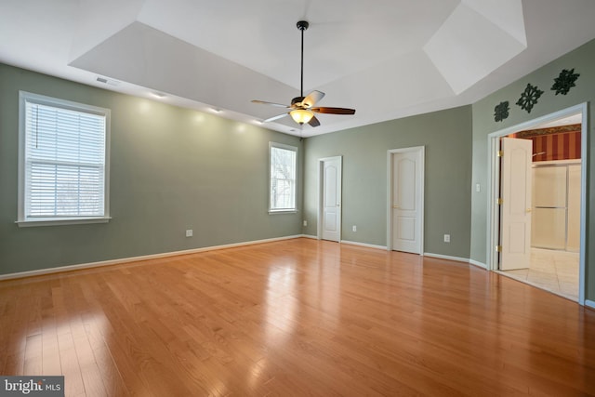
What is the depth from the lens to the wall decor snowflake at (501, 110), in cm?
395.9
